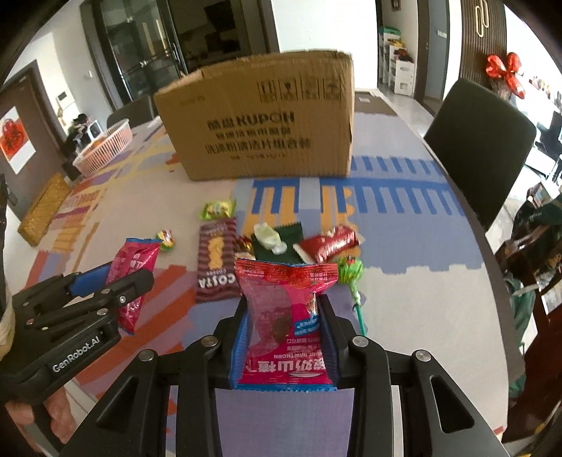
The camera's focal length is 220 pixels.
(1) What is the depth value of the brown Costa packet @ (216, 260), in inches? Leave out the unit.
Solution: 8.1
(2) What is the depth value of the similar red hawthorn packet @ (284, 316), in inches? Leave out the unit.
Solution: 3.8
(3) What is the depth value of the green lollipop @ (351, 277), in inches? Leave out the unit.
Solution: 6.5
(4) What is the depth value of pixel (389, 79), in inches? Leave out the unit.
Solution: 98.5
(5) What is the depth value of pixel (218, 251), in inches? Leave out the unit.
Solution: 8.3
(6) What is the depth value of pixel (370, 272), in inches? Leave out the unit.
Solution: 7.3
